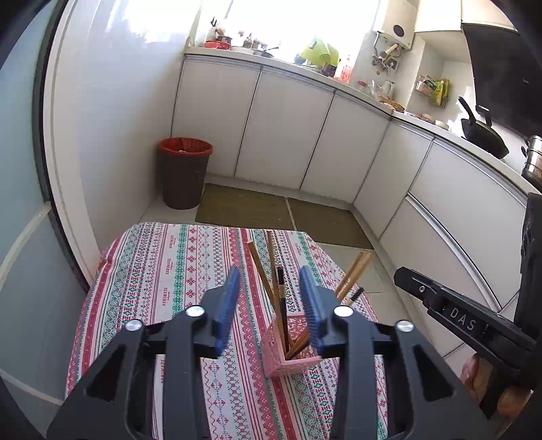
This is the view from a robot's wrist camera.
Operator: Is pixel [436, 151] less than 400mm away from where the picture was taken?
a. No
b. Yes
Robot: a
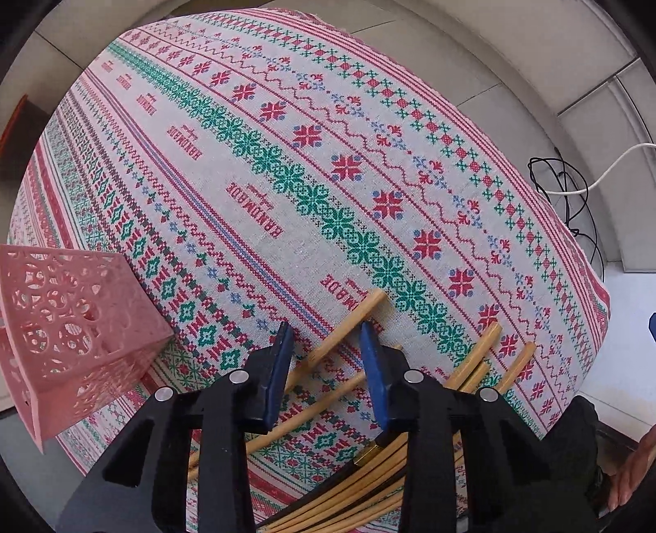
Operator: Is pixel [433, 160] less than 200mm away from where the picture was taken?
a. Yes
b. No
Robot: a
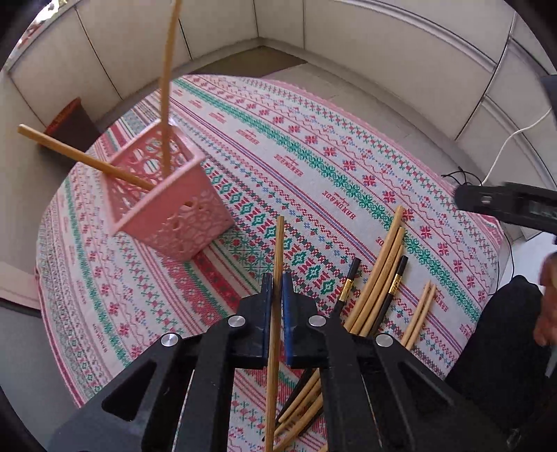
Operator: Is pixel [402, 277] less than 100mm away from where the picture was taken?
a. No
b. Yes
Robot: a
